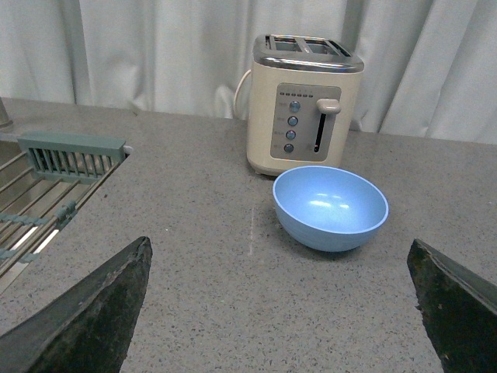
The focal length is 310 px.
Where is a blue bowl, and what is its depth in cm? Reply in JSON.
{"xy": [331, 208], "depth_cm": 42.3}
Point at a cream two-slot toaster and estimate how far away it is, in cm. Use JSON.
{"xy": [304, 116], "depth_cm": 42.4}
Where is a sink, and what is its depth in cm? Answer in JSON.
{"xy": [19, 232], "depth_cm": 48.1}
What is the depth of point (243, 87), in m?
0.678
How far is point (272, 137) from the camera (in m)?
0.444
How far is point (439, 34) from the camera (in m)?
0.558
